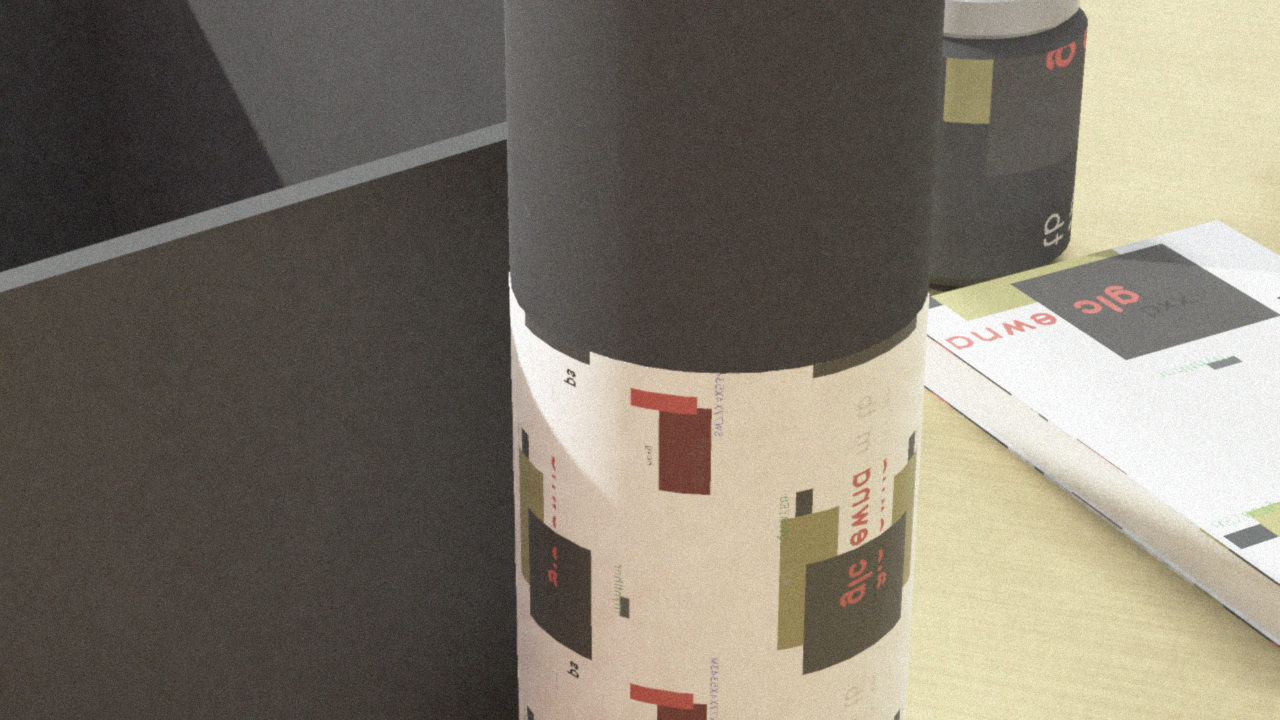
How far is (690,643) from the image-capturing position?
1.928ft

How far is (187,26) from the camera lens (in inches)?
33.02

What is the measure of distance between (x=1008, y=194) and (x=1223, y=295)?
7.7cm

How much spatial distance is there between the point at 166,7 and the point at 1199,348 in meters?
0.33

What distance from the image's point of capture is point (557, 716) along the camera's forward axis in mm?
616

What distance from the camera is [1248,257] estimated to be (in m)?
0.92

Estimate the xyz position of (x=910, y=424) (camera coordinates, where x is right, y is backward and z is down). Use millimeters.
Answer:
(56, -592, 13)

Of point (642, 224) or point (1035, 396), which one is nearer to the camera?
point (642, 224)

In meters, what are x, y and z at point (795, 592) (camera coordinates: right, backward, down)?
(0.032, -0.585, 0.048)

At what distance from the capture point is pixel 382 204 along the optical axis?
606 millimetres

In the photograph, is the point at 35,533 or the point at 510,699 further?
the point at 510,699

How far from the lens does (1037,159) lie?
916 mm

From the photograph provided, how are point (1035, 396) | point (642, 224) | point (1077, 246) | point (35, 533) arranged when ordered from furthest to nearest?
point (1077, 246) → point (1035, 396) → point (35, 533) → point (642, 224)

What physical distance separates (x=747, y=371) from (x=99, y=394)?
0.13 metres

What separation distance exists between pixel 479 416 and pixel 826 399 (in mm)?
110

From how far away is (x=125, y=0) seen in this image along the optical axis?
0.87 metres

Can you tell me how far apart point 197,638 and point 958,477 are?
11.14 inches

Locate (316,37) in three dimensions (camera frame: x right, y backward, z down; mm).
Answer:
(-89, -779, -88)

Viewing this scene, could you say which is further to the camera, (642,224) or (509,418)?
(509,418)

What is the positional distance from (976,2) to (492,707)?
1.032 feet

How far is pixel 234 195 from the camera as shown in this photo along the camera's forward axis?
0.85 meters

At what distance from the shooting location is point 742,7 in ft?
1.71

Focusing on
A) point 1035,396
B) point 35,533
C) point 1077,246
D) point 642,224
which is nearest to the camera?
point 642,224
